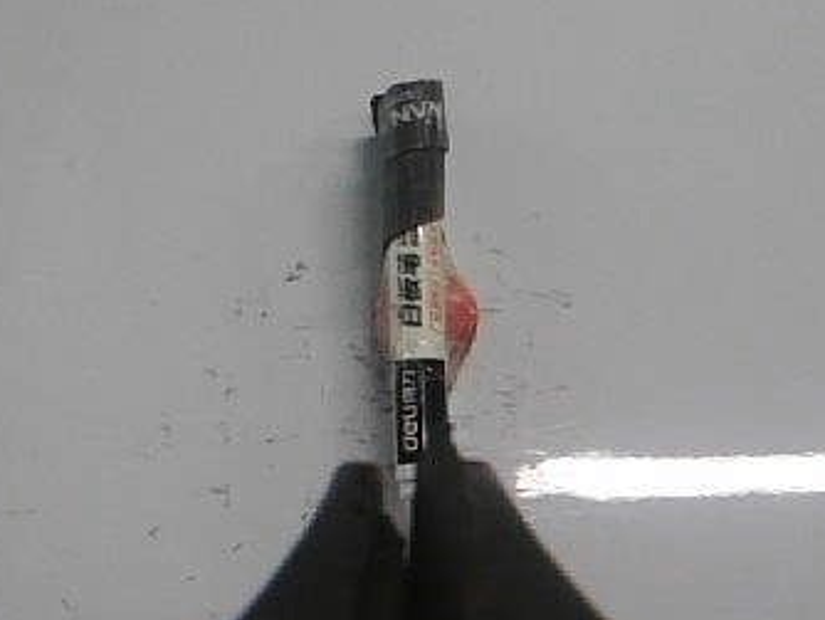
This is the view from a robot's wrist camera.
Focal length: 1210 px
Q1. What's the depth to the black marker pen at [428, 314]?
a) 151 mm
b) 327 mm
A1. b

